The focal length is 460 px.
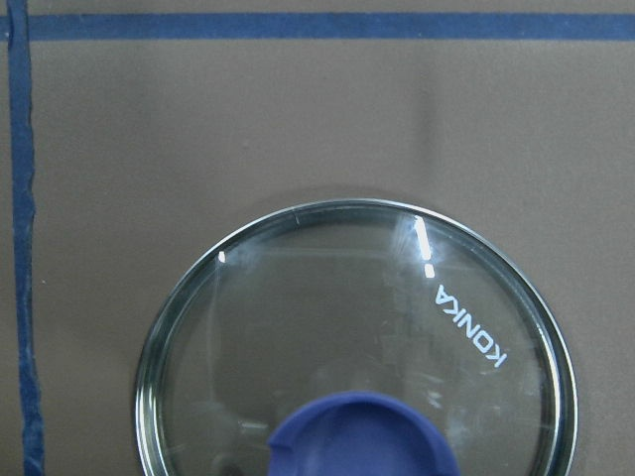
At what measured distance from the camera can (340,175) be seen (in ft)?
0.599

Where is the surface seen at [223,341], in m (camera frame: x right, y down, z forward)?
(-0.039, 0.041, 0.189)

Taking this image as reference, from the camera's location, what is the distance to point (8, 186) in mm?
188

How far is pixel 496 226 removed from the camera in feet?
0.599

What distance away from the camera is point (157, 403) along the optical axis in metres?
0.192

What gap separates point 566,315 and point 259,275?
0.407ft

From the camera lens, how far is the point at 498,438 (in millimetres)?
187

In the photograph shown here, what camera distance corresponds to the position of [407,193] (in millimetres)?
182

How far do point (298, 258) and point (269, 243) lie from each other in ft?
0.043

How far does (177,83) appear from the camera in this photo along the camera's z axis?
18.2cm

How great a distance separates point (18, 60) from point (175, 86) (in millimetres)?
64

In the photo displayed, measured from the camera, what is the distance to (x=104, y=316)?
0.626ft

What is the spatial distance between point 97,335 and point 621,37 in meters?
0.239

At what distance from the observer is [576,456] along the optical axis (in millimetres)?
189

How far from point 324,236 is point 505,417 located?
104mm

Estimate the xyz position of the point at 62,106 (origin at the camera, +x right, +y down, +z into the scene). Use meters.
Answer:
(-0.103, -0.054, 0.185)

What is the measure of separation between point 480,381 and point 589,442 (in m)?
0.053

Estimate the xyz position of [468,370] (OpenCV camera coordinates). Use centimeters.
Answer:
(6.1, 5.2, 18.6)
